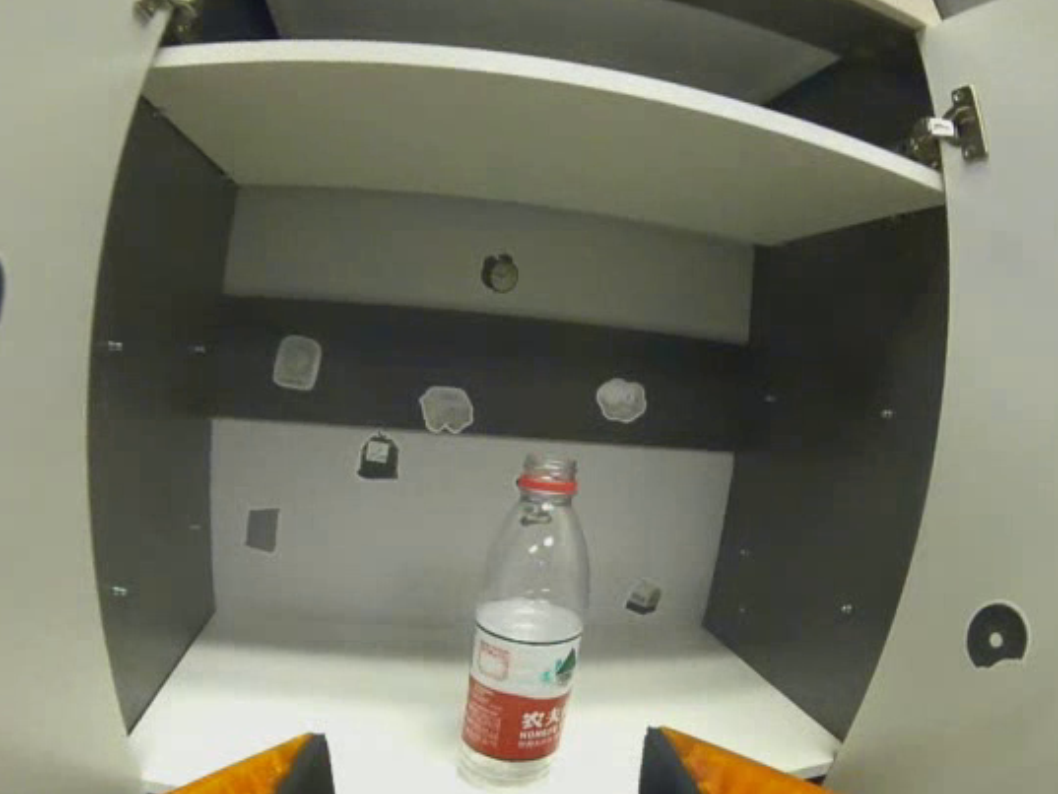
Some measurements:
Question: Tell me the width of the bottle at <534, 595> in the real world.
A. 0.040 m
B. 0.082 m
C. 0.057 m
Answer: C

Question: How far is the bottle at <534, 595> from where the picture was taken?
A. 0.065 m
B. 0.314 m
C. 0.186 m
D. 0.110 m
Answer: B

